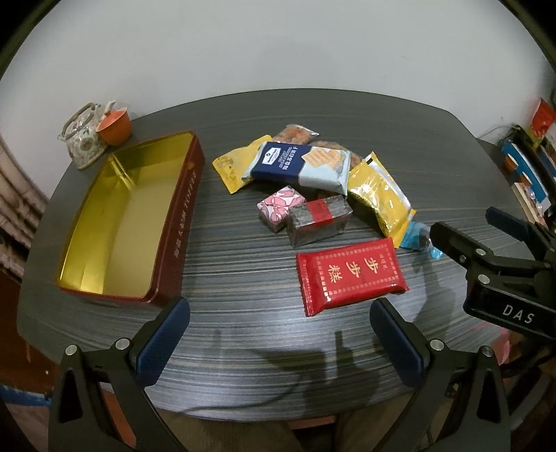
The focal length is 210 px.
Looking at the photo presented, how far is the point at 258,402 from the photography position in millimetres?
145

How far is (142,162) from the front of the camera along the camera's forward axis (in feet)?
0.96

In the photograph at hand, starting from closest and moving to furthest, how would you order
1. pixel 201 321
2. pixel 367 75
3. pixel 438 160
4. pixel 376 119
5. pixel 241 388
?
pixel 241 388 < pixel 201 321 < pixel 438 160 < pixel 376 119 < pixel 367 75

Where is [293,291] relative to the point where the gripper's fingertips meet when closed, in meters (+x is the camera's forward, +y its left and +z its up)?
(0.066, -0.014, -0.018)

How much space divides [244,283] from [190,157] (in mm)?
168

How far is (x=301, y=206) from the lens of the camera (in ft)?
0.67

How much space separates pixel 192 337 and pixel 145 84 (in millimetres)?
557

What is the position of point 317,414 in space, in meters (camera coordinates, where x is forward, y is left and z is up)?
(0.137, -0.034, -0.156)

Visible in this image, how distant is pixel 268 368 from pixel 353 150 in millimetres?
311

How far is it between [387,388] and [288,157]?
263 millimetres

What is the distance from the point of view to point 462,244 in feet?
0.31

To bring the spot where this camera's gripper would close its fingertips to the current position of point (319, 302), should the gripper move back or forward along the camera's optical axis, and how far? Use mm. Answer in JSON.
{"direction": "forward", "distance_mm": 51}

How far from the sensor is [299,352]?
0.17 metres

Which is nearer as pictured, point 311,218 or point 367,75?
point 311,218

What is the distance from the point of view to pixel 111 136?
0.32 meters

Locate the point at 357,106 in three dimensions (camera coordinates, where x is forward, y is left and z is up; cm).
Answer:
(38.1, -16.9, 27.9)

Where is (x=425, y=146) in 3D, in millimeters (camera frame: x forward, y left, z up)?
(316, -281, 170)

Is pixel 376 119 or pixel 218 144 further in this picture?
pixel 376 119

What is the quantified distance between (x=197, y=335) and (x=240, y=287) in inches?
2.56

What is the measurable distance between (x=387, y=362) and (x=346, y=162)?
204 millimetres

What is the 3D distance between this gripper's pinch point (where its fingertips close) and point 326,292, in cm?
7.0

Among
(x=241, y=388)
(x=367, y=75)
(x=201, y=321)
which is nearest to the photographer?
(x=241, y=388)

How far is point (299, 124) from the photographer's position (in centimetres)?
33.8

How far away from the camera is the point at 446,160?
29.9 centimetres

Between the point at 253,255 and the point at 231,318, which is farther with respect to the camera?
the point at 253,255

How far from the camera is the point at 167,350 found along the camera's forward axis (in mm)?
76

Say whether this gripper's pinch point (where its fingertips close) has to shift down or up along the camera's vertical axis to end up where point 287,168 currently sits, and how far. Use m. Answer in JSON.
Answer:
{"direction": "up", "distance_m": 0.107}
